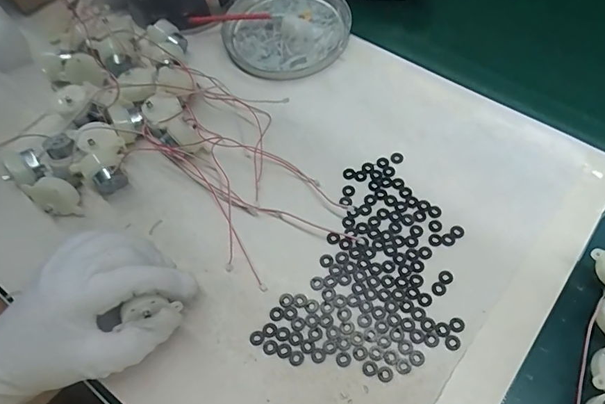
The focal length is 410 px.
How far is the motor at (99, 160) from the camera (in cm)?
34.7
